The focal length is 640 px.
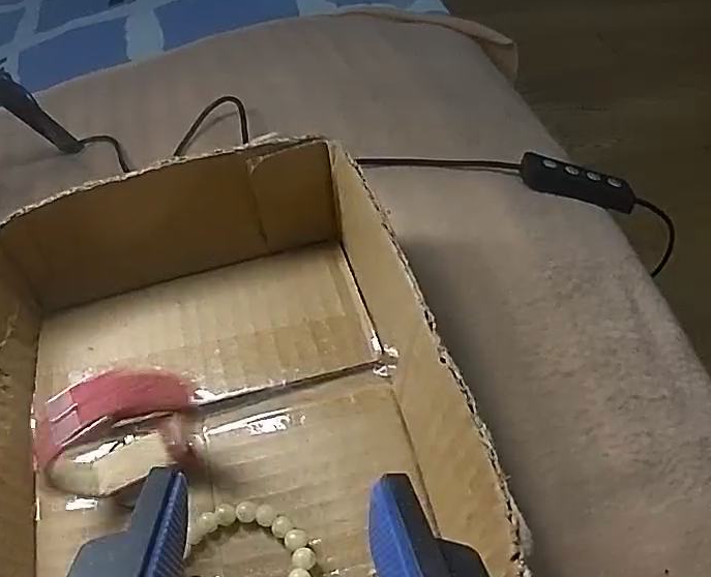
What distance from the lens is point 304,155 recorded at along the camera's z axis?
0.893 ft

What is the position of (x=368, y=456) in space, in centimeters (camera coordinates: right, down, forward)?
(0.6, 6.3, 23.6)

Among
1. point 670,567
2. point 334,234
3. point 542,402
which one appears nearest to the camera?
point 670,567

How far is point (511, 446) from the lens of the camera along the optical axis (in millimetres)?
243

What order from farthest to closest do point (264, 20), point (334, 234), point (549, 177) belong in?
1. point (264, 20)
2. point (549, 177)
3. point (334, 234)

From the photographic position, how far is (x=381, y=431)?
242mm

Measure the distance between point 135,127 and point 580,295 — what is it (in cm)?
29.8

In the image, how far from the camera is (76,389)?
0.195m

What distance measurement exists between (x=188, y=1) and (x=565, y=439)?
0.529 m

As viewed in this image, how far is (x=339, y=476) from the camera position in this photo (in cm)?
23.1

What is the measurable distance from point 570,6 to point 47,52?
1053 millimetres

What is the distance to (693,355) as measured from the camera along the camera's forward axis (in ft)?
0.903

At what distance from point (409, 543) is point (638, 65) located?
115.7cm

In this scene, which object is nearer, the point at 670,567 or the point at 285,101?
the point at 670,567

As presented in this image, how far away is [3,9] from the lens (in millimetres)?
655

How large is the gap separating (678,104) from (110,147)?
0.932 m

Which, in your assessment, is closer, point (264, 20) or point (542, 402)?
point (542, 402)

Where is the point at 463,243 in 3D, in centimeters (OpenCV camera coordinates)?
(5.4, -2.2, 31.4)

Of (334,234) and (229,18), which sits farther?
(229,18)

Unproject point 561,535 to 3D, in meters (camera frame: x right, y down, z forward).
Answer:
(0.079, 0.090, 0.217)

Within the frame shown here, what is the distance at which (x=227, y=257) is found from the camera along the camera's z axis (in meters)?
0.301

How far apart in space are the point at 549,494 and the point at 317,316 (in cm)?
12.4

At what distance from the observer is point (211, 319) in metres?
0.283
